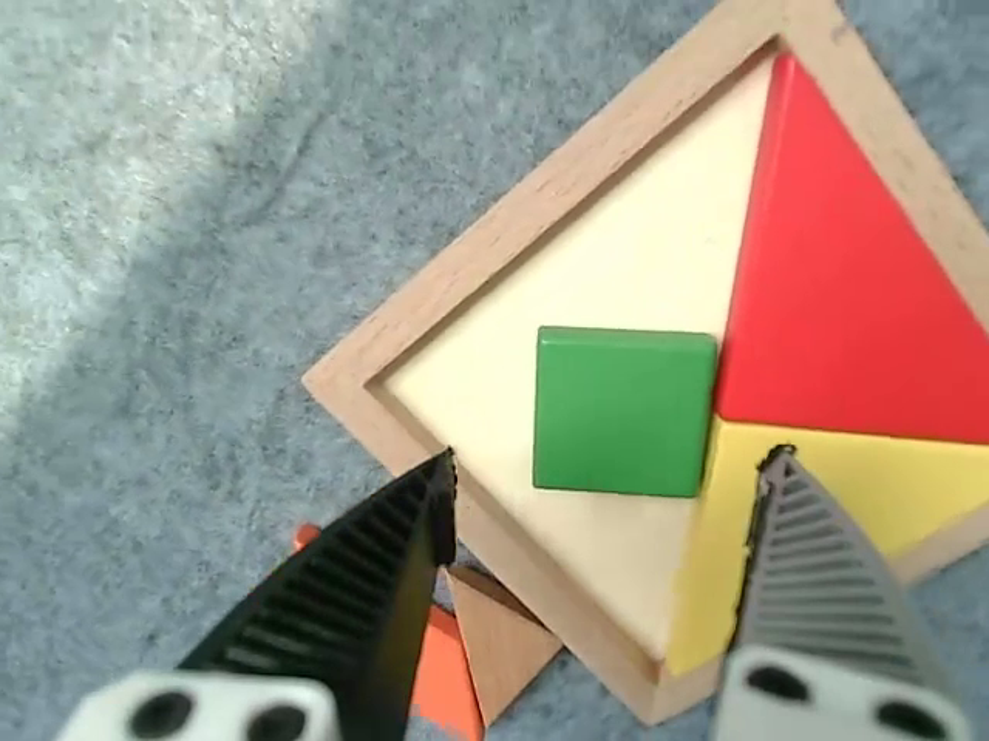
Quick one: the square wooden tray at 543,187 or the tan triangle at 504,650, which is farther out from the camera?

the tan triangle

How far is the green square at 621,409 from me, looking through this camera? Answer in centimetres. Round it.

about 14 cm

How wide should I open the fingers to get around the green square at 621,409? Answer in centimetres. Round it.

about 4 cm

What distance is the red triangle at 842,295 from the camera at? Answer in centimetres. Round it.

about 13 cm

